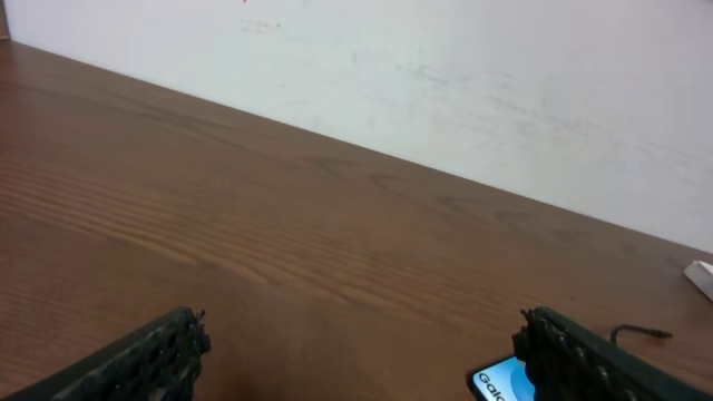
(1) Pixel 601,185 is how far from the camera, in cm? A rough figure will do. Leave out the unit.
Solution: 64
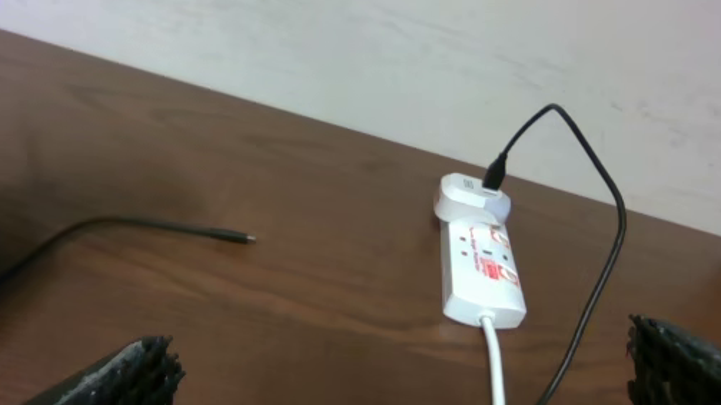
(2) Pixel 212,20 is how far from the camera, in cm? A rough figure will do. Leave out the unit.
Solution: 57
